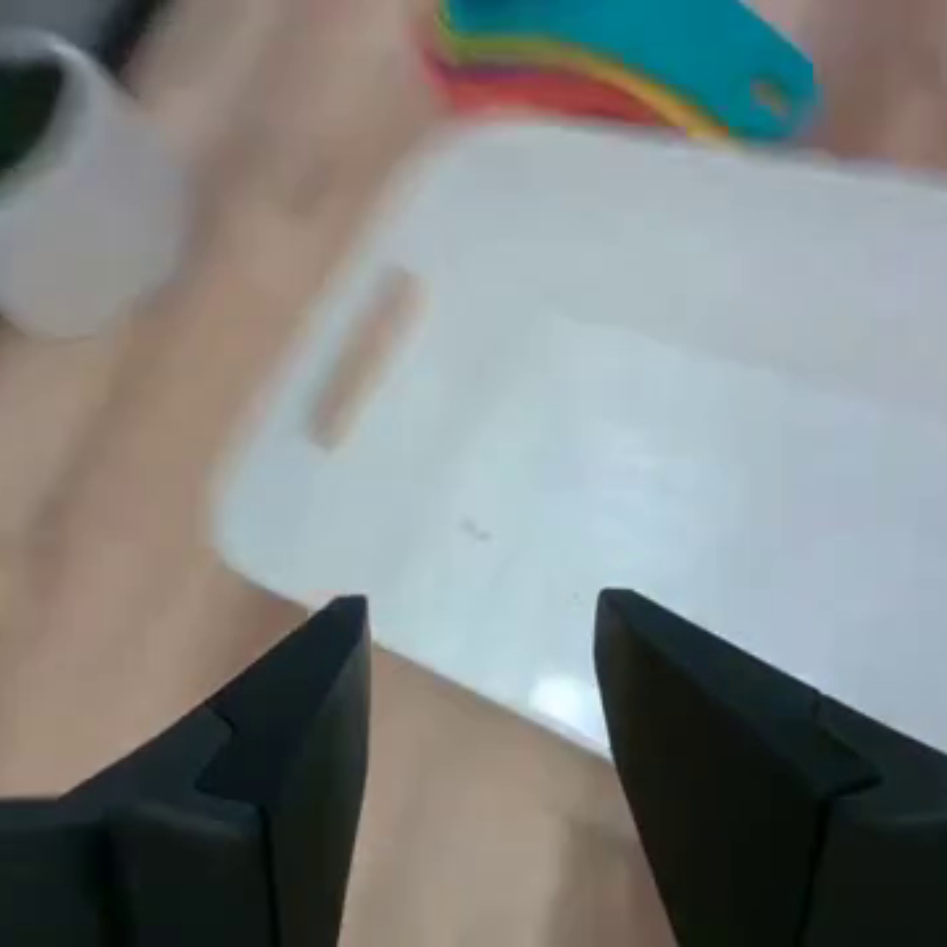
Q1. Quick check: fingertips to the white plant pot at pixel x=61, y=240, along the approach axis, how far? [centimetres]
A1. 23.9 cm.

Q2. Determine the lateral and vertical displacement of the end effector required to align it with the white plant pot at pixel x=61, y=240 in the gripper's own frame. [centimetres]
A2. Left: 14.0 cm / up: 3.2 cm.

